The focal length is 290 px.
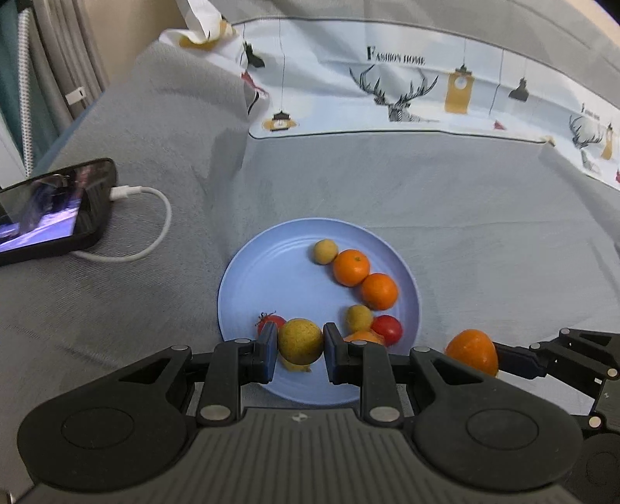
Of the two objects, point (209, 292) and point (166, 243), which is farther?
point (209, 292)

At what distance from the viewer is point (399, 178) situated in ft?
1.308

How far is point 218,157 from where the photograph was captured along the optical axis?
0.297 metres

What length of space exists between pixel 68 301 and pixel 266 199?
27.6 cm

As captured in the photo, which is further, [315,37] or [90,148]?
[315,37]

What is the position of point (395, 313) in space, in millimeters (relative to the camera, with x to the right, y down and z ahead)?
(93, 54, 276)

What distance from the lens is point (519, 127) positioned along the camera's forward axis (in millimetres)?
481

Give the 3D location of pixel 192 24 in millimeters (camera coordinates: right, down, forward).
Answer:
(-152, -322, 273)

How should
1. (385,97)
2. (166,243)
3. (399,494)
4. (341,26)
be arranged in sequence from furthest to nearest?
(385,97) > (341,26) > (166,243) > (399,494)

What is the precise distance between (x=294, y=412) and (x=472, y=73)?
67.2 cm

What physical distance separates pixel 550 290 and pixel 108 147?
1.795ft

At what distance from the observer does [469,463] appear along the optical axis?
3.9 cm

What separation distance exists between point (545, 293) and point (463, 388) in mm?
371

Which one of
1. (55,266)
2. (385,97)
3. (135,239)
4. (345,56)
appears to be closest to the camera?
(55,266)

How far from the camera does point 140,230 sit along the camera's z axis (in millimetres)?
183

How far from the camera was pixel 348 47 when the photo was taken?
422mm

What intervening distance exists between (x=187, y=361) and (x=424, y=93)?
2.058ft

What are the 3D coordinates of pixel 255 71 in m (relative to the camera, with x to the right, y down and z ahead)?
(-0.086, -0.343, 0.441)

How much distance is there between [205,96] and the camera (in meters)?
0.288

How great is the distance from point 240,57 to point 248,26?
7.7cm

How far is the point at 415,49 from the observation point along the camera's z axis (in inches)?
16.42

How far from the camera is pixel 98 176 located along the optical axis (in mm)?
160

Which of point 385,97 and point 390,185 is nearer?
point 390,185
